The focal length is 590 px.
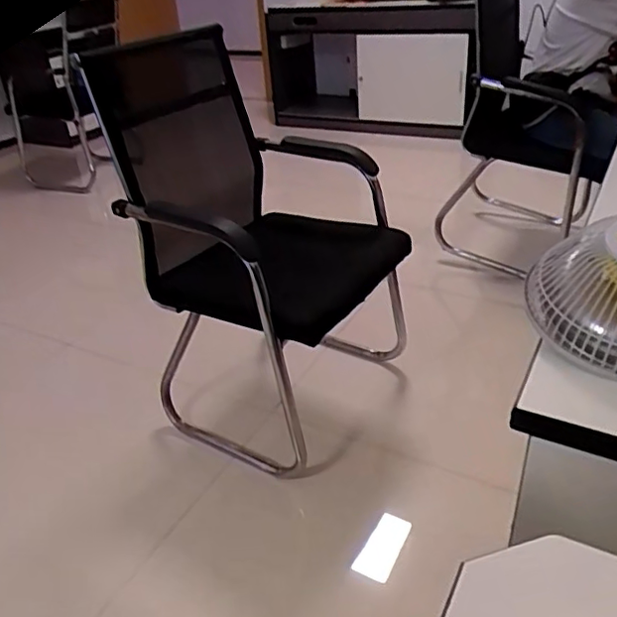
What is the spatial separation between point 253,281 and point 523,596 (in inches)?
33.73

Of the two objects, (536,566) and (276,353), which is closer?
(536,566)

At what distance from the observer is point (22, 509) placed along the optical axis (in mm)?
1553

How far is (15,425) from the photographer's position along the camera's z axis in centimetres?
187.5

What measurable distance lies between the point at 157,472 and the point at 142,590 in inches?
12.18

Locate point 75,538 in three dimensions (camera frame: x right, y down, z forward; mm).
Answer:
(-558, 551, 1423)

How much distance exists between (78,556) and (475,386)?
1519mm

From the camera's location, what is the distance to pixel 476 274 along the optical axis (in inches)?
95.35

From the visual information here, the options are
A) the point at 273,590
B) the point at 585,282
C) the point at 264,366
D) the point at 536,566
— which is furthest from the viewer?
the point at 264,366

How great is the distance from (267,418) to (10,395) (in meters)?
0.924

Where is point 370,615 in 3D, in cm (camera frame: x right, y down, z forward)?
(13.0, 64.4, 124.6)

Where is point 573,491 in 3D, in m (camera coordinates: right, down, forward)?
(0.232, 0.160, 0.519)

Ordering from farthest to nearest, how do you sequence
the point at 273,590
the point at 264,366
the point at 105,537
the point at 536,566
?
the point at 264,366 → the point at 105,537 → the point at 273,590 → the point at 536,566

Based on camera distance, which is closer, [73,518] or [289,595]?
[289,595]

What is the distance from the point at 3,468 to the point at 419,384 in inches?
57.35

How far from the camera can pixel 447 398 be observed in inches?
91.41

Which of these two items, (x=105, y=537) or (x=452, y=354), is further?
(x=452, y=354)

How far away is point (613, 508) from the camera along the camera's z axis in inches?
19.96

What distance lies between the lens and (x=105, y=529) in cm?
142.8

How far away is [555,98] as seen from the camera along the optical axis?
196.2 cm

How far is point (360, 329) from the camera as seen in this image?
6.114ft

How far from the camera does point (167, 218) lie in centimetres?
121.9

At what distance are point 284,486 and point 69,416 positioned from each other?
816 millimetres
